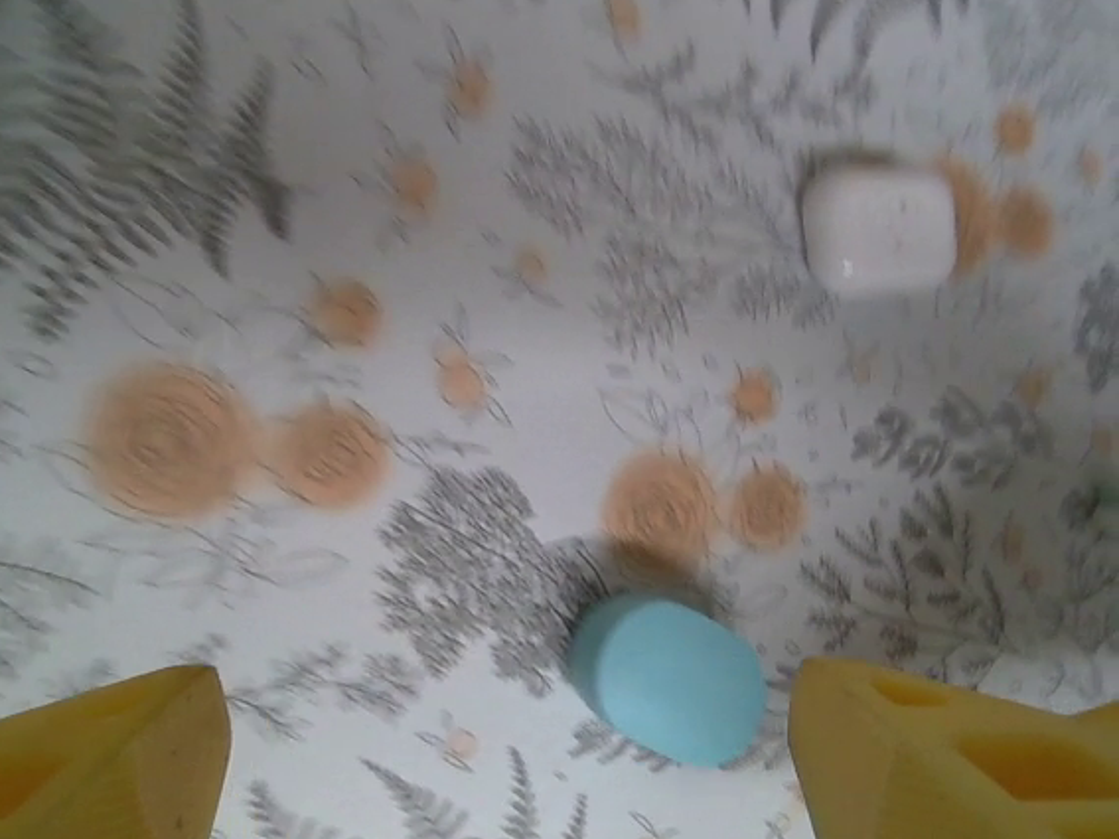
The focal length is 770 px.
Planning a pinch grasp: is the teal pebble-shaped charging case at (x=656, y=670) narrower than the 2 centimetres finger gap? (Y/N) N
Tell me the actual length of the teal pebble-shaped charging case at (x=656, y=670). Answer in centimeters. 6.0
